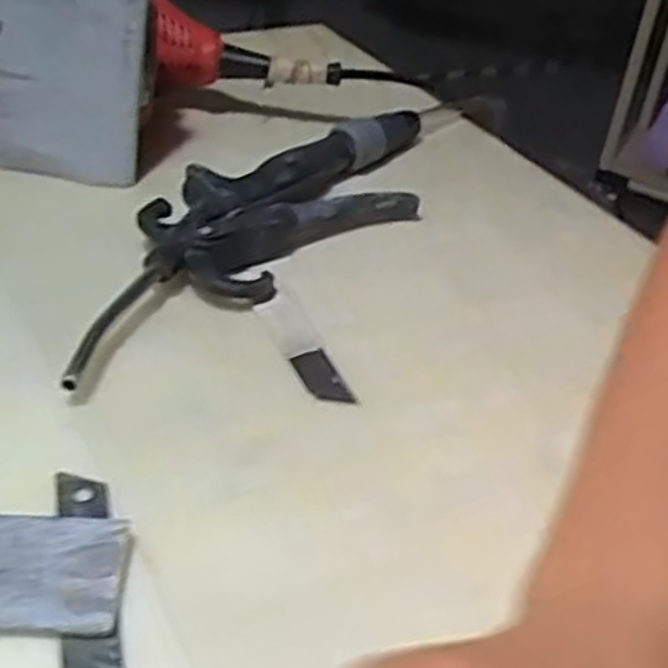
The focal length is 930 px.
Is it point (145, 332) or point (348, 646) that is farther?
point (145, 332)

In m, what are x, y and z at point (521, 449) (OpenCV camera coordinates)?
(0.073, 0.045, 0.366)

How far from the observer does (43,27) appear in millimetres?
489

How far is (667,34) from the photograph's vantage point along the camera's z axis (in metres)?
1.795

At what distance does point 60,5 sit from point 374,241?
20.7 cm

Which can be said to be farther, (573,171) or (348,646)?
(573,171)

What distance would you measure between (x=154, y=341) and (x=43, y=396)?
0.059 metres

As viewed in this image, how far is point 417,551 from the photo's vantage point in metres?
0.319

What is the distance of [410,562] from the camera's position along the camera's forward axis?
0.315 m

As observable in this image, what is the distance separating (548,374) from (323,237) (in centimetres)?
14.5

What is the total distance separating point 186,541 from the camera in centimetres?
31.6

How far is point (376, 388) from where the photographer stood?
393mm

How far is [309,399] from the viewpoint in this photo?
15.00 inches

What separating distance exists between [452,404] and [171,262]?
0.145 metres

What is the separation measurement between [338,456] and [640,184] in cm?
168.1

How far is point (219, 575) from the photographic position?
0.305m

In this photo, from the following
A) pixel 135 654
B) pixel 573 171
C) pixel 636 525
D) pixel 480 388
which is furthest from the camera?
pixel 573 171

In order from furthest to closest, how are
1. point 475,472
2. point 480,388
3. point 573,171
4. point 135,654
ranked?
point 573,171
point 480,388
point 475,472
point 135,654

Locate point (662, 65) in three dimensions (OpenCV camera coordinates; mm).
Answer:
(642, -525, 1815)

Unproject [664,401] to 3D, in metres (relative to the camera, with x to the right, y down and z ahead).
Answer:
(0.100, 0.020, 0.283)

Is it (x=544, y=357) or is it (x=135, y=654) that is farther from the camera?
(x=544, y=357)

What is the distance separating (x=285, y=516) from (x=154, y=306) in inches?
5.63

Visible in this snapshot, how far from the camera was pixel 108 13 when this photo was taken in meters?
0.480
